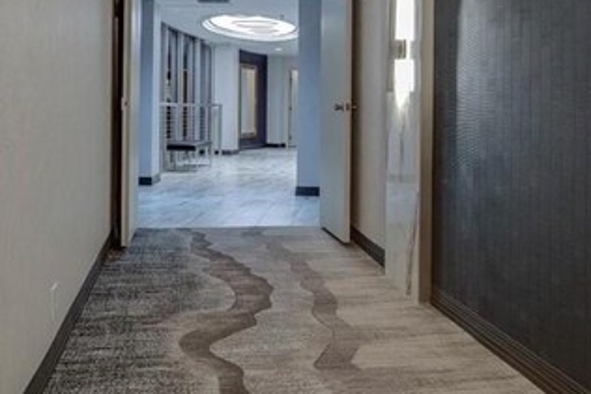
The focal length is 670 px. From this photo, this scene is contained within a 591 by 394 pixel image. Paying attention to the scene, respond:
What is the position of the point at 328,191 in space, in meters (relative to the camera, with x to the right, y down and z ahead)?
(0.29, -0.06, 5.99)

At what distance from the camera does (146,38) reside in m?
9.11

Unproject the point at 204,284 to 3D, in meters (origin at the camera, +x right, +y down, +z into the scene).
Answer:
(-0.56, 0.53, 4.24)

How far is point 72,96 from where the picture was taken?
10.7 ft

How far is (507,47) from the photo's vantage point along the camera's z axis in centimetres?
294

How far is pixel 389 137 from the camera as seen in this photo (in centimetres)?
442

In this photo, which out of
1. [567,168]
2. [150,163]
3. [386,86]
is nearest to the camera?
[567,168]

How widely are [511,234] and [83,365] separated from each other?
1.92 m

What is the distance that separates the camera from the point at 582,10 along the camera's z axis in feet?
7.73

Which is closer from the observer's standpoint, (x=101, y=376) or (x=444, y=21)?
(x=101, y=376)

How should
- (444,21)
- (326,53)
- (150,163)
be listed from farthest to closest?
(150,163), (326,53), (444,21)

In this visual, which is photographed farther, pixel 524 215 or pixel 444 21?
pixel 444 21

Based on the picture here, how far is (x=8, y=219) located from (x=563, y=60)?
6.65 feet

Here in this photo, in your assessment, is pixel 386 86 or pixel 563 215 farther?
pixel 386 86

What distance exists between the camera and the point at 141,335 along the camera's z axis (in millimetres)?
3325

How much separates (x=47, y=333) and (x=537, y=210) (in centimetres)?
204

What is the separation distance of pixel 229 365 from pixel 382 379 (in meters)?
0.65

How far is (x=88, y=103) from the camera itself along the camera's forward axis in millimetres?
3891

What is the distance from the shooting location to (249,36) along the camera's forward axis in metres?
13.7

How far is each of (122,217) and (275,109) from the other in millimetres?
13974

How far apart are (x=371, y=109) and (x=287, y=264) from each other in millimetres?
1355

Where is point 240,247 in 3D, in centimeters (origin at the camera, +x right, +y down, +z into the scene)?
(-43, 38, 536)

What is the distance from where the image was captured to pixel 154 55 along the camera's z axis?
368 inches
